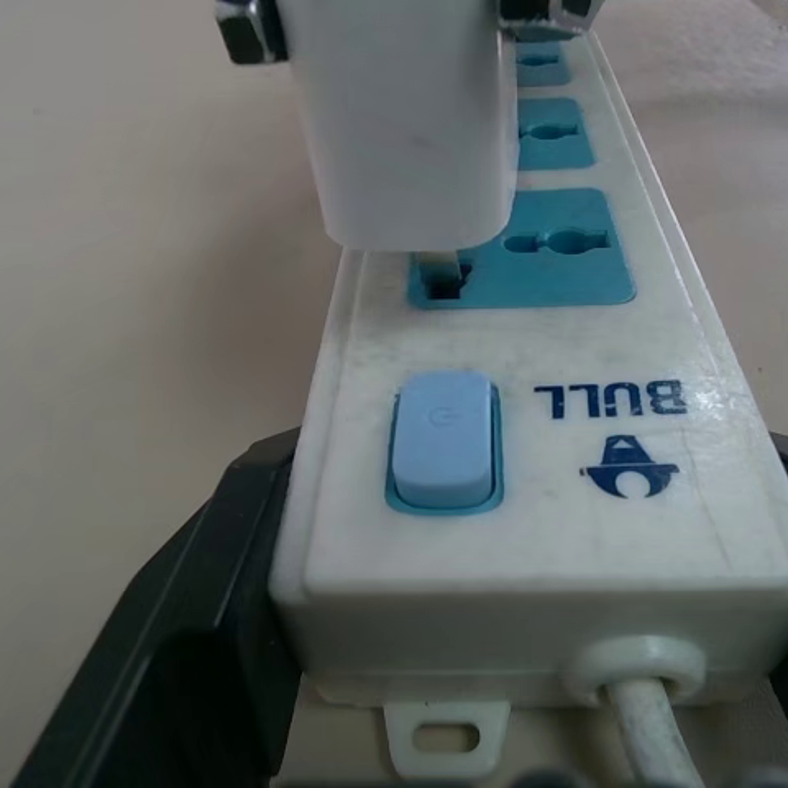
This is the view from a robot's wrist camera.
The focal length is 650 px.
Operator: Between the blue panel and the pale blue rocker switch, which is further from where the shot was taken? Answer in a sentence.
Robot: I think the blue panel.
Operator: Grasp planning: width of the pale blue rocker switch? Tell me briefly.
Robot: Best guess: 0.011 m.
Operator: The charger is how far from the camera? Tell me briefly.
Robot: Estimated at 0.068 m.
